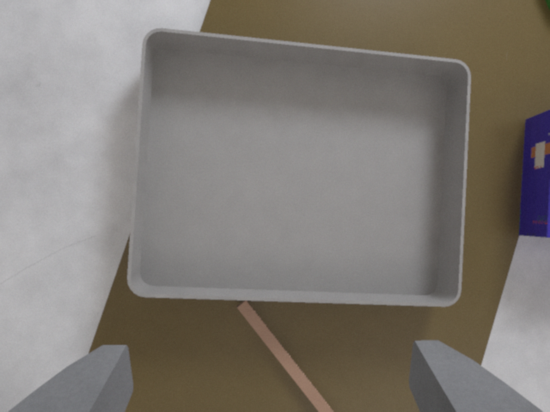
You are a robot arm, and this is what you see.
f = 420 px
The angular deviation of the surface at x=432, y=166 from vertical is 90 deg.
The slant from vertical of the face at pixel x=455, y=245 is 0 deg.
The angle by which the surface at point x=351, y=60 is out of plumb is 0 deg.
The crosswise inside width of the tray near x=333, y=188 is 16.9cm.
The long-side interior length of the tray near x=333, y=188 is 22.1cm.
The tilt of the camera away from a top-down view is 7 deg.
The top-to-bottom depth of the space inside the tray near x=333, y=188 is 2.9cm.
